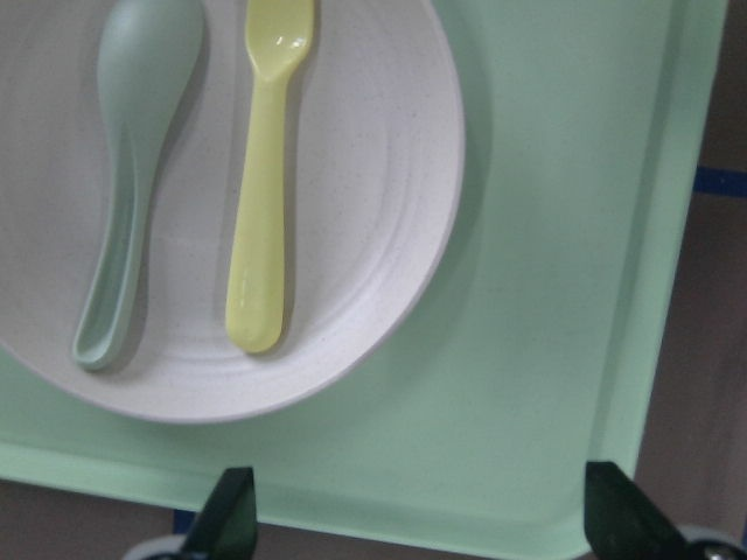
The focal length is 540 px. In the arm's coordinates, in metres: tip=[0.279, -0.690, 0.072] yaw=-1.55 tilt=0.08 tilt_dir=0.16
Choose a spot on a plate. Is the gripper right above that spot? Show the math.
Plate: at (375, 117)
Where the gripper would land: (407, 415)
Offset right in the image ≈ -0.010 m
Offset up in the image ≈ 0.121 m
Image right, in the arm's axes = (cos(yaw), sin(yaw)) = (cos(-1.55), sin(-1.55)) = (0.021, -1.000)
Image up, in the arm's axes = (-sin(yaw), cos(yaw)) = (1.000, 0.021)
Move = offset right × image right + offset up × image up = -0.010 × (0.021, -1.000) + 0.121 × (1.000, 0.021) = (0.121, 0.013) m
New position = tip + move = (0.279, -0.690) + (0.121, 0.013) = (0.400, -0.677) m
Length of the move = √(0.121² + 0.013²) = 0.122 m
Lined up (within 0.02 m)? 0.122 ≥ 0.02, so no
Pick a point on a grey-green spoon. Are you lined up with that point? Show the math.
Grey-green spoon: at (152, 40)
Where the gripper would land: (407, 415)
Offset right in the image ≈ -0.091 m
Offset up in the image ≈ 0.148 m
Image right, in the arm's axes = (cos(yaw), sin(yaw)) = (cos(-1.55), sin(-1.55)) = (0.021, -1.000)
Image up, in the arm's axes = (-sin(yaw), cos(yaw)) = (1.000, 0.021)
Move = offset right × image right + offset up × image up = -0.091 × (0.021, -1.000) + 0.148 × (1.000, 0.021) = (0.146, 0.094) m
New position = tip + move = (0.279, -0.690) + (0.146, 0.094) = (0.425, -0.596) m
Length of the move = √(0.146² + 0.094²) = 0.174 m
Lined up (within 0.02 m)? 0.174 ≥ 0.02, so no
